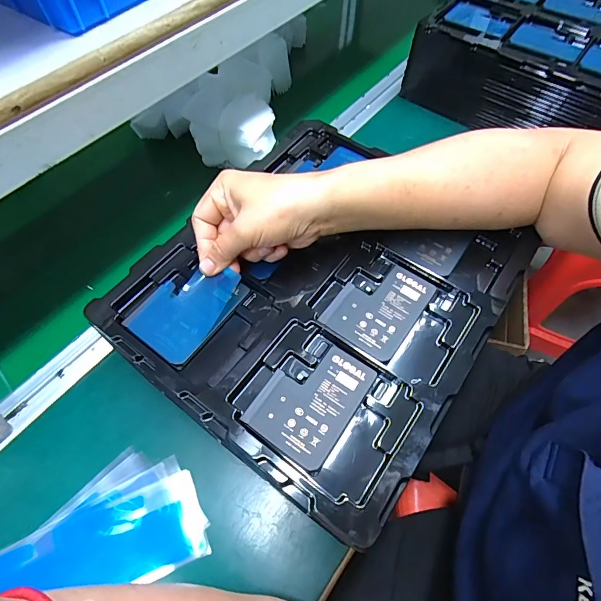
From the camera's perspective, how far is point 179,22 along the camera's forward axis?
31.3cm

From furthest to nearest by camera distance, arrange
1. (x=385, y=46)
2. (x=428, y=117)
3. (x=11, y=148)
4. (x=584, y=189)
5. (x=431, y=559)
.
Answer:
(x=385, y=46) → (x=428, y=117) → (x=431, y=559) → (x=584, y=189) → (x=11, y=148)

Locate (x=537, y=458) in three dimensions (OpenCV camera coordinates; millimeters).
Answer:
(169, 113, 275)

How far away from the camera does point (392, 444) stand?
0.271 meters

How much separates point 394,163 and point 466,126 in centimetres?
37.2

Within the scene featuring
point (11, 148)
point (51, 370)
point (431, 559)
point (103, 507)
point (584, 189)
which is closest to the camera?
point (11, 148)

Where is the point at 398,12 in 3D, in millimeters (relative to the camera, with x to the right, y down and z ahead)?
(239, -705, 939)

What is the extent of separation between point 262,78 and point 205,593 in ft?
1.955

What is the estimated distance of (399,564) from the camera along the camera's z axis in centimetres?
44.5

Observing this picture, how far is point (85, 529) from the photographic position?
1.061 feet

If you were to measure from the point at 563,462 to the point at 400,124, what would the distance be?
0.520m

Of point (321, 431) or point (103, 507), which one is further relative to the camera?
point (103, 507)

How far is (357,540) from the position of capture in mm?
238

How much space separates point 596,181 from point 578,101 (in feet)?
0.927

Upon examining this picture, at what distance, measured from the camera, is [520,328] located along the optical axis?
2.730 feet

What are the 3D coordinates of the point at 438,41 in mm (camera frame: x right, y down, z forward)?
(194, -365, 542)

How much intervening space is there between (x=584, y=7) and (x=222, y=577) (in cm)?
86.3

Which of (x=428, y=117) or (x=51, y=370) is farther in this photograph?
(x=428, y=117)

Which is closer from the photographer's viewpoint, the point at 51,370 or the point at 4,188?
the point at 4,188

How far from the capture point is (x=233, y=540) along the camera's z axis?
323 mm

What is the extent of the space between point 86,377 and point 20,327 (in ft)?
0.571

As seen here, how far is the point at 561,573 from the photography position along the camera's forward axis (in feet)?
0.700

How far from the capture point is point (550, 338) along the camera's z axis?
104.9cm
